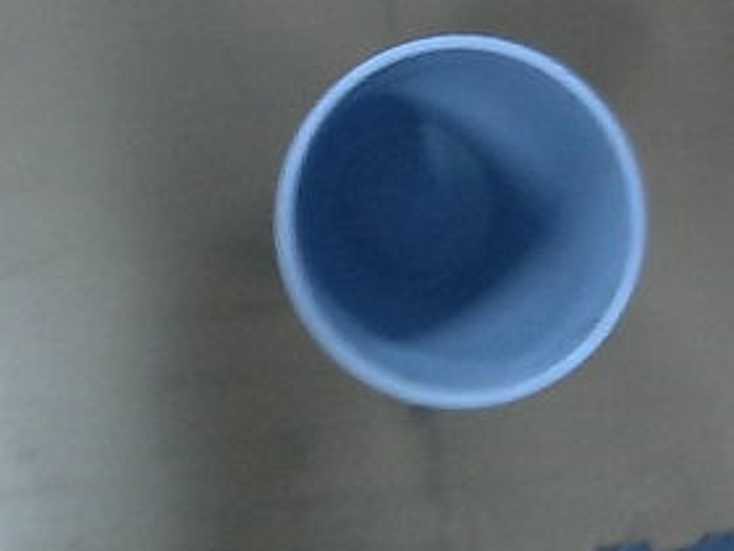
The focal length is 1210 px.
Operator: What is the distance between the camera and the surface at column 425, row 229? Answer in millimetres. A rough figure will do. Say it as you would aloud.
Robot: three hundred fifty-nine millimetres
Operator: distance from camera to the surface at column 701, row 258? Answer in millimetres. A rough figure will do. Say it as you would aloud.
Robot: three hundred sixty-seven millimetres
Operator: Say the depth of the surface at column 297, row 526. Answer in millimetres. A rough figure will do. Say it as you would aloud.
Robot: three hundred sixty-eight millimetres
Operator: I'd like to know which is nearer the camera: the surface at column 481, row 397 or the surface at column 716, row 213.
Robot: the surface at column 481, row 397
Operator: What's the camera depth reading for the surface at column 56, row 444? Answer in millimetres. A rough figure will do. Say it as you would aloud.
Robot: three hundred sixty-one millimetres
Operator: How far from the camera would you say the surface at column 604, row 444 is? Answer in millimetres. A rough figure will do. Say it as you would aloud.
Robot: three hundred seventy-one millimetres
